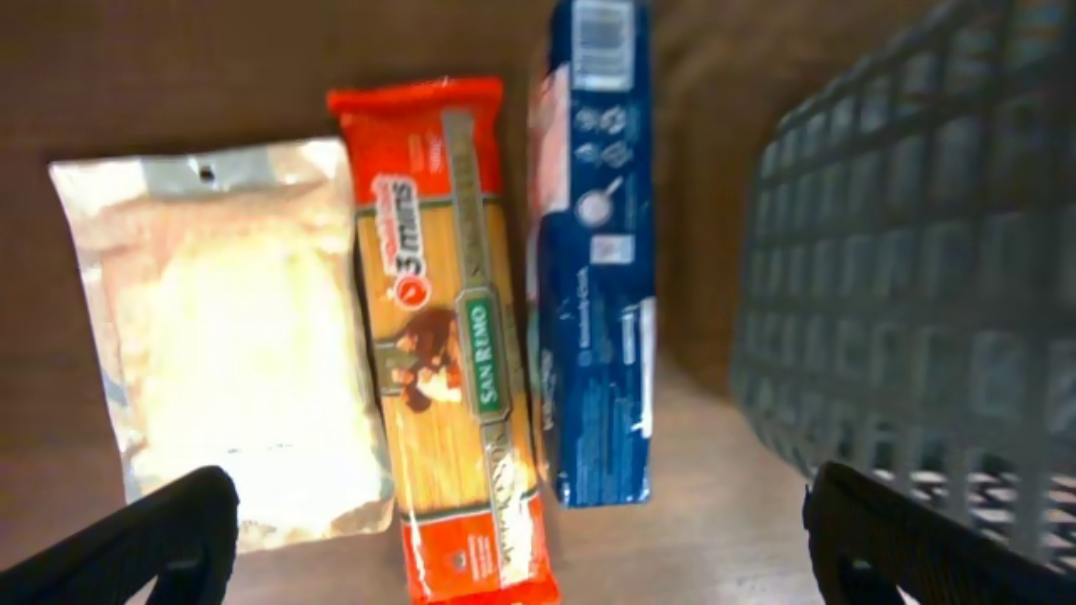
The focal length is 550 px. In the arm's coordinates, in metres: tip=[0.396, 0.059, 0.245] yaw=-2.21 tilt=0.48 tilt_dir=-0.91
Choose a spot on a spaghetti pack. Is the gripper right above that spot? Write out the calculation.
Spaghetti pack: pixel (454, 336)
Going straight down, the gripper lands at: (483, 361)
Offset right in the image ~ -0.017 m
Offset up in the image ~ 0.014 m
Image right, in the arm's axes = (cos(yaw), sin(yaw)) = (cos(-2.21), sin(-2.21)) = (-0.597, -0.803)
Image up, in the arm's axes = (-sin(yaw), cos(yaw)) = (0.803, -0.597)
Move = offset right * image right + offset up * image up = -0.017 * (-0.597, -0.803) + 0.014 * (0.803, -0.597) = (0.021, 0.005) m
Target = tip + move = (0.396, 0.059) + (0.021, 0.005) = (0.417, 0.064) m
Distance to move = sqrt(0.021**2 + 0.005**2) = 0.022 m
Lined up (within 0.02 m)? 0.022 >= 0.02, so no
